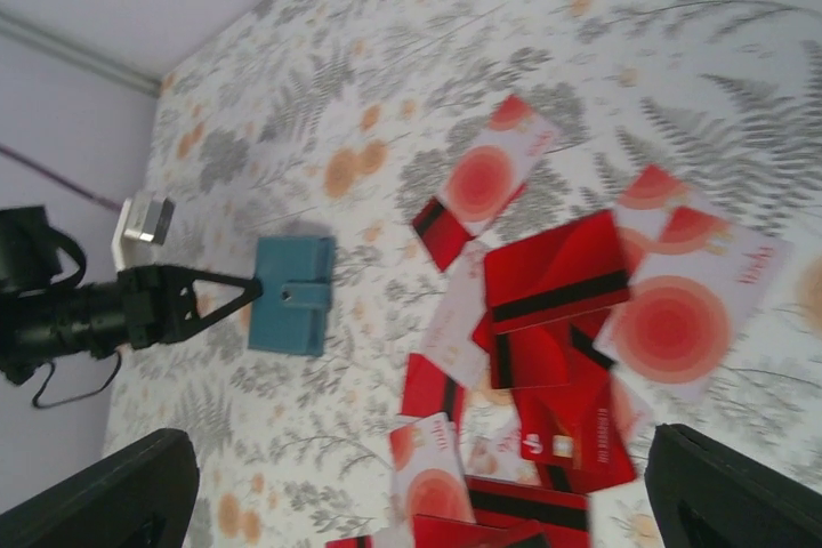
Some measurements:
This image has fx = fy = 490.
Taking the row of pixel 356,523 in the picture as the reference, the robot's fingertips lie above it.
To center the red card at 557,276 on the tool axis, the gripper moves 75 millimetres to the right and 50 millimetres down.
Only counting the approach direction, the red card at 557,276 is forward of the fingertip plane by 189 millimetres.
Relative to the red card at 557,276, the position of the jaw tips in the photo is lower.
